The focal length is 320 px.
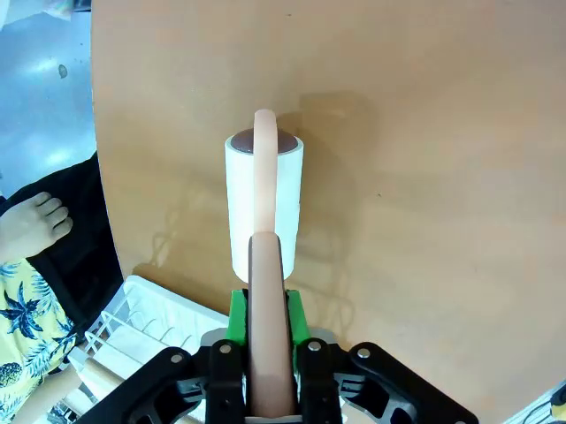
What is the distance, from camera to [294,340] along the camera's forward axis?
0.412ft

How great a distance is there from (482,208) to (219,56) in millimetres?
214

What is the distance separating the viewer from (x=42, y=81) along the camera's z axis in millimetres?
1126

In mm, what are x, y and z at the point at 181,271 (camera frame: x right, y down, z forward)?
(-113, 59, 340)

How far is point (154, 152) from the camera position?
10.41 inches

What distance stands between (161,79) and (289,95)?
4.17 inches

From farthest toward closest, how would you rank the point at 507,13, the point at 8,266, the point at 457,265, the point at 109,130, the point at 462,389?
the point at 8,266 → the point at 462,389 → the point at 109,130 → the point at 457,265 → the point at 507,13

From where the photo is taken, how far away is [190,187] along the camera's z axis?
10.69 inches

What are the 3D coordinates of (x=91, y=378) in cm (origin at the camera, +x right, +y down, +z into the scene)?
(-19.7, 16.5, 25.9)

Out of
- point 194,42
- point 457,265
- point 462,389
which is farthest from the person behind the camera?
point 462,389

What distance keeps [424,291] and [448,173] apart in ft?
0.36

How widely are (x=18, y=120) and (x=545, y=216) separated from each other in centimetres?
216.4

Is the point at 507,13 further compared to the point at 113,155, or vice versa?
the point at 113,155

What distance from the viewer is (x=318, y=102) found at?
0.652 ft

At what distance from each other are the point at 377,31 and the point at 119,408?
220 mm

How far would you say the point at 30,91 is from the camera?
46.63 inches

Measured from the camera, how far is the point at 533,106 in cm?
14.7

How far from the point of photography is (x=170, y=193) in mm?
283

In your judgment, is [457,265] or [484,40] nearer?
[484,40]

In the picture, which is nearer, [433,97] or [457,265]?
[433,97]

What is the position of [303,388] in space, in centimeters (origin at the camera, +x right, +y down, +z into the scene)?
(0.7, 5.6, 9.5)

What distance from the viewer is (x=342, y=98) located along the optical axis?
0.631 feet

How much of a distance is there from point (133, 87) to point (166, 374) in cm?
23.1
